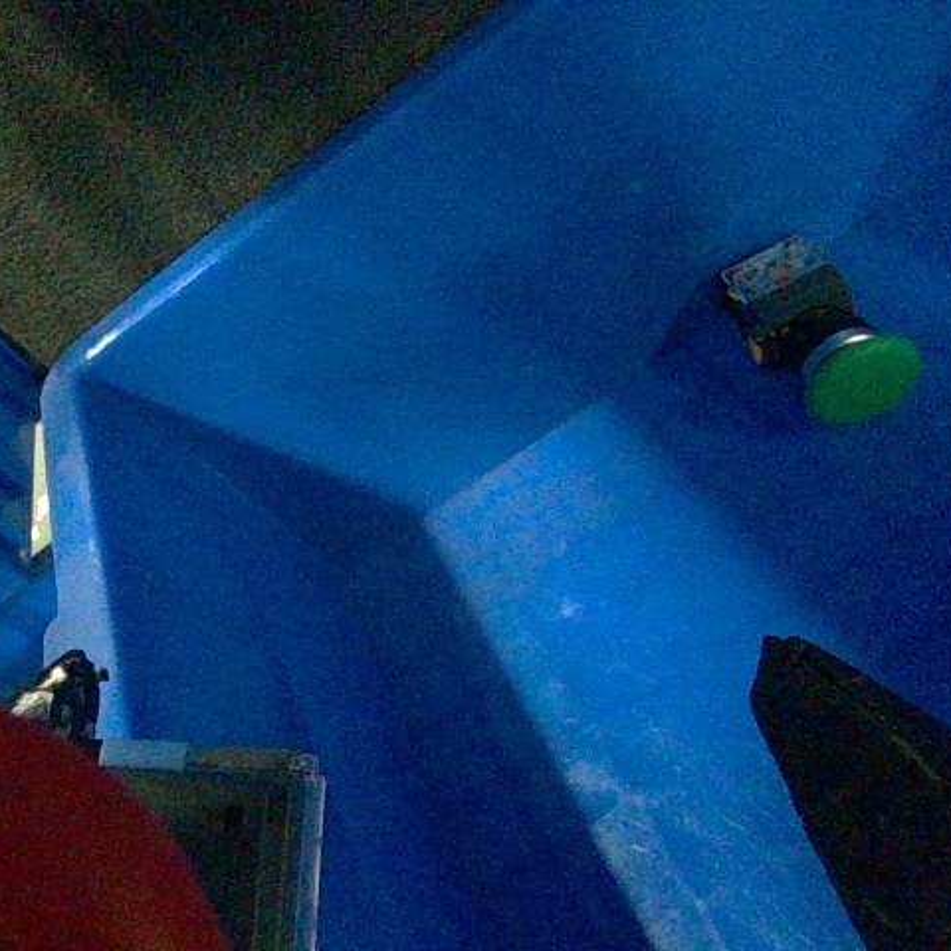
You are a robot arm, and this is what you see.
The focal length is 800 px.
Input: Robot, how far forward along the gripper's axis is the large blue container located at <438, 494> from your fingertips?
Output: 234 millimeters.
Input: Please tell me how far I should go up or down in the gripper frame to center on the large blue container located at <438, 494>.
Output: Down 115 millimeters.
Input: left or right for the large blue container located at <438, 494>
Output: Right.
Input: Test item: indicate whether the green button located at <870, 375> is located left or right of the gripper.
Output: Right.
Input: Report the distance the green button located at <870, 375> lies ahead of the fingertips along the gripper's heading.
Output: 176 millimeters.
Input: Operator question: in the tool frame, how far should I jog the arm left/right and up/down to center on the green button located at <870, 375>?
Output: Right 164 millimeters and down 34 millimeters.
